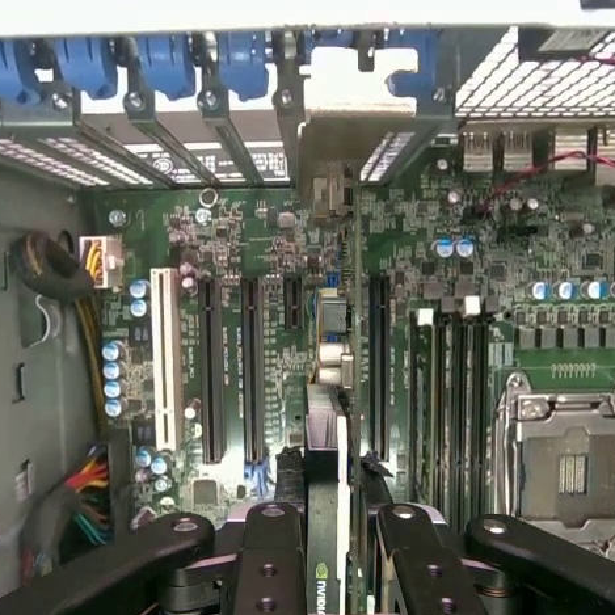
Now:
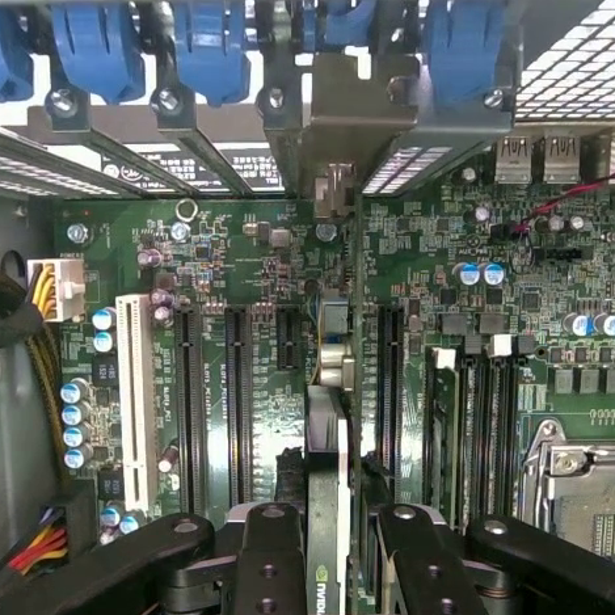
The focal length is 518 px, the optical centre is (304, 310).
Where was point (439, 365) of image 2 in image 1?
[420, 322]
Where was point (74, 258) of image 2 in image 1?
[114, 238]
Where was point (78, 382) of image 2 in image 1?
[116, 343]
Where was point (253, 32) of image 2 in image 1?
[270, 50]
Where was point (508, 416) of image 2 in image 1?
[480, 369]
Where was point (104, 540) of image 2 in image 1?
[137, 479]
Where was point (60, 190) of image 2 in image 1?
[108, 179]
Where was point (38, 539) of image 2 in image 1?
[87, 468]
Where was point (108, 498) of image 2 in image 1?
[140, 444]
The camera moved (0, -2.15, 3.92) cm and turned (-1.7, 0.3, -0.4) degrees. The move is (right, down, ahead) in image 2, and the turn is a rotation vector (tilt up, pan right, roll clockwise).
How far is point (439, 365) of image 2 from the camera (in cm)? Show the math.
In image 1: (420, 322)
Lens distortion: small
Corrected for the turn = (420, 322) rotated by (1.7, -0.3, 0.4) degrees = (417, 307)
Disparity in y = 307 - 365 = -58 px
Pixels from centre = 307 - 310 = -3 px
Depth = (focal length · move down - pixels from centre · move ahead) / disparity = (518 · (-2.15) - (-3) · 3.92) / (-58) = (-1113.7 - (-11.76)) / (-58) = -1101.94 / (-58) = 19.0 cm
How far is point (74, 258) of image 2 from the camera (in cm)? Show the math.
In image 1: (114, 238)
Lens distortion: small
Corrected for the turn = (114, 238) rotated by (1.7, -0.3, 0.4) degrees = (111, 221)
Disparity in x = 111 - 74 = 37 px
Pixels from centre = 111 - 304 = -193 px
Depth = (focal length · move right - pixels from centre · move ahead) / disparity = (518 · 0 - (-193) · 3.92) / 37 = (0 - (-756.56)) / 37 = 756.56 / 37 = 20.4 cm
